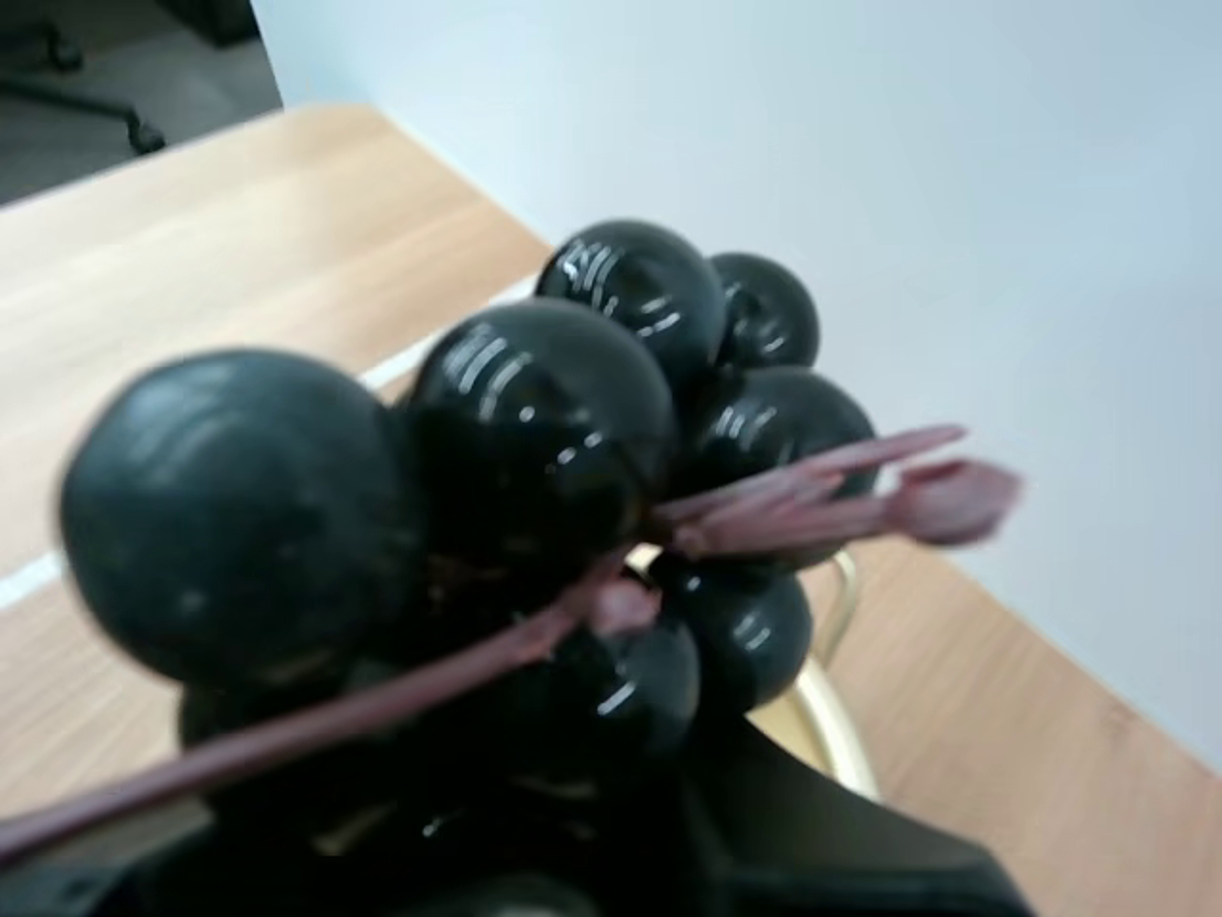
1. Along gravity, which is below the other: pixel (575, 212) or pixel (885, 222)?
Pixel (575, 212).
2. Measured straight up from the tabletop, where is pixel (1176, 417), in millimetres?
Around 132 millimeters.
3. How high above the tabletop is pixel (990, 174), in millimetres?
Around 169 millimeters.
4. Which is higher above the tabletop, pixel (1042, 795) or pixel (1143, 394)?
Pixel (1143, 394).
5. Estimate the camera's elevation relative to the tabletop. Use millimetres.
Around 286 millimeters.
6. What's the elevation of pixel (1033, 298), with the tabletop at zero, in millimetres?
Around 141 millimeters.
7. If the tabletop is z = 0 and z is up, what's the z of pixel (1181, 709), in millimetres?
Around 25 millimeters.
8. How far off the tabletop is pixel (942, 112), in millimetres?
Around 179 millimeters.
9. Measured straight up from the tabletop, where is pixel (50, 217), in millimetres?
Around 0 millimeters.
